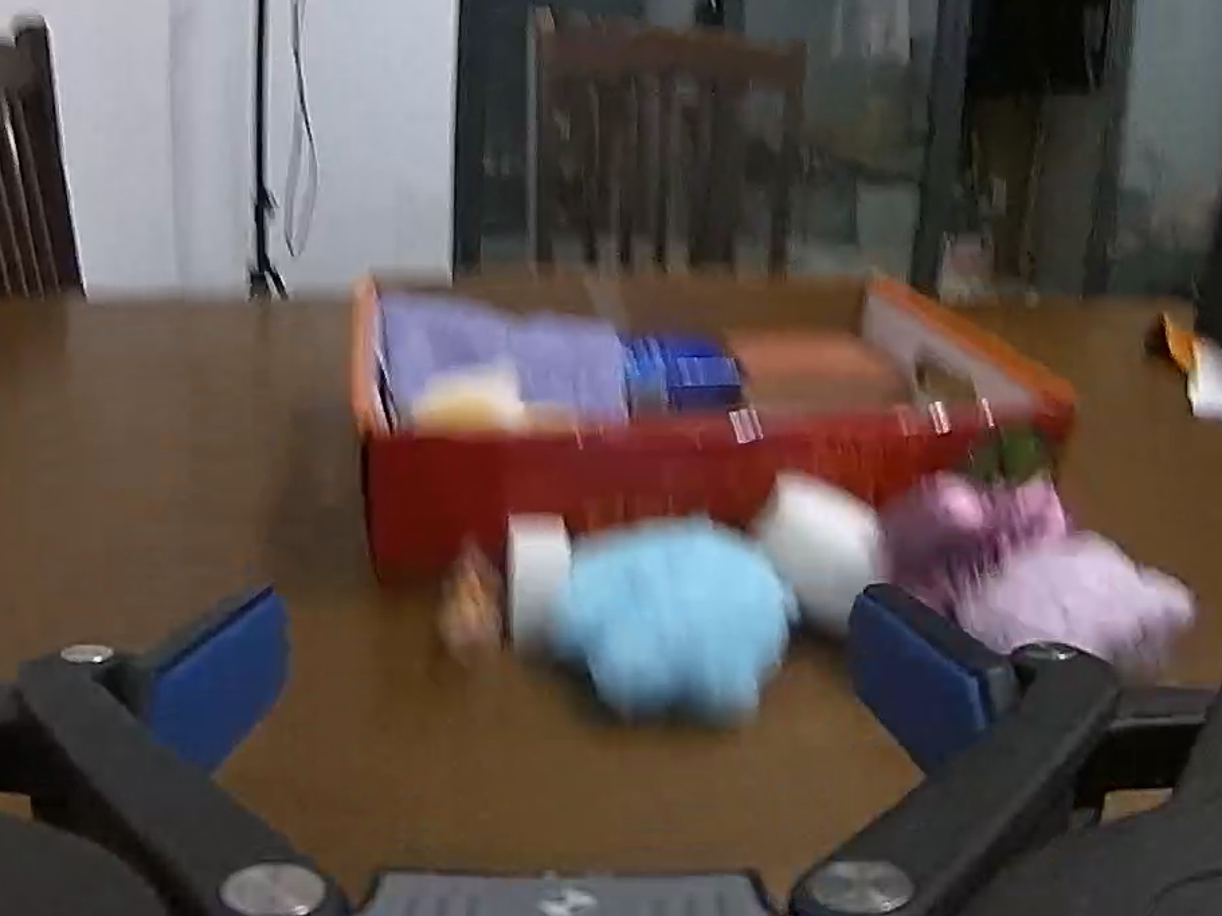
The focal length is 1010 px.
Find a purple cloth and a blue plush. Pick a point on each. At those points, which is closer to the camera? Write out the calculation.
Purple cloth: pixel (564, 361), depth ≈ 55.7 cm
Blue plush: pixel (677, 617), depth ≈ 33.1 cm
Depths: 33.1 < 55.7
Closer: blue plush
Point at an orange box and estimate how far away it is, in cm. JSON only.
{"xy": [438, 489], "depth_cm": 38.1}
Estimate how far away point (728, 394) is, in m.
0.569
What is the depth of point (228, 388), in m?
0.587
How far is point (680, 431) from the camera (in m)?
0.391
